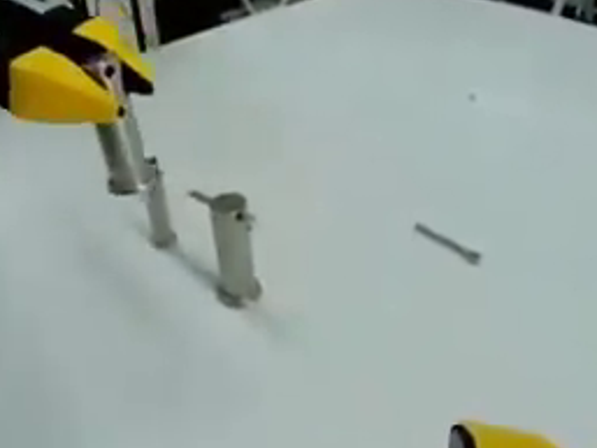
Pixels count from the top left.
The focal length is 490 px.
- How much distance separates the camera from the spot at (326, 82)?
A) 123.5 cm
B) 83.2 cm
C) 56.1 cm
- C
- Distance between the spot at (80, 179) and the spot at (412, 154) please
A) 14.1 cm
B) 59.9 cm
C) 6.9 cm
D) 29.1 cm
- D
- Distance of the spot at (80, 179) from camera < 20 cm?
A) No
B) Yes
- A
